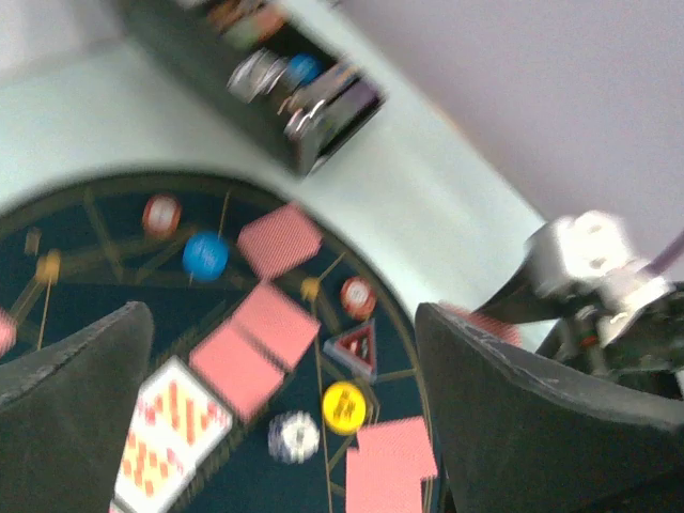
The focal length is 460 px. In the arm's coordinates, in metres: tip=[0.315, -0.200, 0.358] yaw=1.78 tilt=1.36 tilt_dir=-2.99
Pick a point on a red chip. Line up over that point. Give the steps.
Red chip: pixel (357, 294)
Spot straight below the gripper: (179, 431)
Offset right in the image ≈ 0.200 m
Offset up in the image ≈ 0.165 m
Image right, in the arm's axes = (cos(yaw), sin(yaw)) = (cos(1.78), sin(1.78)) = (-0.208, 0.978)
Image up, in the arm's axes = (-sin(yaw), cos(yaw)) = (-0.978, -0.208)
Move = offset right × image right + offset up × image up = 0.200 × (-0.208, 0.978) + 0.165 × (-0.978, -0.208) = (-0.203, 0.161) m
New position = tip + move = (0.315, -0.200) + (-0.203, 0.161) = (0.112, -0.039) m
Length of the move = √((-0.203)² + 0.161²) = 0.259 m
Lined up to begin with (within 0.02 m)? 0.259 ≥ 0.02, so no
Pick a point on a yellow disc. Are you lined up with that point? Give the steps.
Yellow disc: pixel (344, 400)
Spot straight below the gripper: (179, 431)
Offset right in the image ≈ 0.177 m
Offset up in the image ≈ 0.037 m
Image right, in the arm's axes = (cos(yaw), sin(yaw)) = (cos(1.78), sin(1.78)) = (-0.208, 0.978)
Image up, in the arm's axes = (-sin(yaw), cos(yaw)) = (-0.978, -0.208)
Move = offset right × image right + offset up × image up = 0.177 × (-0.208, 0.978) + 0.037 × (-0.978, -0.208) = (-0.073, 0.165) m
New position = tip + move = (0.315, -0.200) + (-0.073, 0.165) = (0.242, -0.035) m
Length of the move = √((-0.073)² + 0.165²) = 0.180 m
Lined up (within 0.02 m)? 0.180 ≥ 0.02, so no
